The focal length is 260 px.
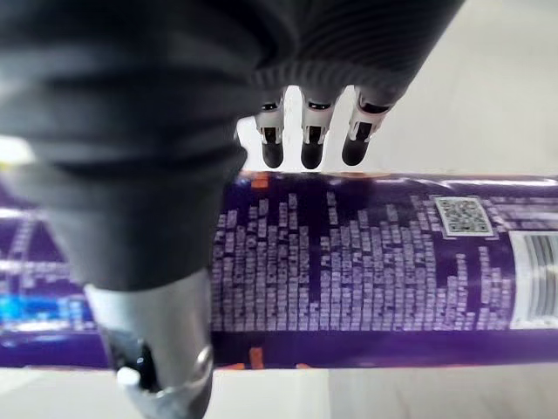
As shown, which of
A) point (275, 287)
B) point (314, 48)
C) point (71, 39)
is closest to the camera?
point (71, 39)

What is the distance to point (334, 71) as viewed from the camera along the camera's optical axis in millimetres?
70

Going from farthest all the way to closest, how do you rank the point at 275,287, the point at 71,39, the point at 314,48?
the point at 275,287
the point at 314,48
the point at 71,39

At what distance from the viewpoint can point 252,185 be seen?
3.77 inches

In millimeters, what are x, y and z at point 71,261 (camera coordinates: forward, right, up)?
(60, -46, -10)

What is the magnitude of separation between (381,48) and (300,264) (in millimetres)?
62

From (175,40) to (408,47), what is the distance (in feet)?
0.190

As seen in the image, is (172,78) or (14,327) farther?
(14,327)

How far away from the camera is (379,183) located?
10.0 cm

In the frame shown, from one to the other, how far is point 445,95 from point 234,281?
757mm

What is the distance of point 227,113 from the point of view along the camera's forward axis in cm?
5.4

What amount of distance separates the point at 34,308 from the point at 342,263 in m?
0.098

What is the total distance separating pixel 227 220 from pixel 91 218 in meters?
0.042

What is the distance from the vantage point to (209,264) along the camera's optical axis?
2.82 inches

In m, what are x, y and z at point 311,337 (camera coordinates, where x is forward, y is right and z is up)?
(0.085, 0.013, -0.038)

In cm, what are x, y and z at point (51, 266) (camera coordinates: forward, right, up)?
(8.2, -6.8, -1.5)

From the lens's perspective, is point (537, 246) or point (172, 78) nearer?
point (172, 78)

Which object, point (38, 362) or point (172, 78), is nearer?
point (172, 78)

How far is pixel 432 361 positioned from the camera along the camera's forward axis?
0.090 metres

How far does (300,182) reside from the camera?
0.323ft

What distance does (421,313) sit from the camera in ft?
0.274

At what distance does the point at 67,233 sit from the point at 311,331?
0.231 ft

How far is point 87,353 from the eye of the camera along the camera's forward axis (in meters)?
0.088
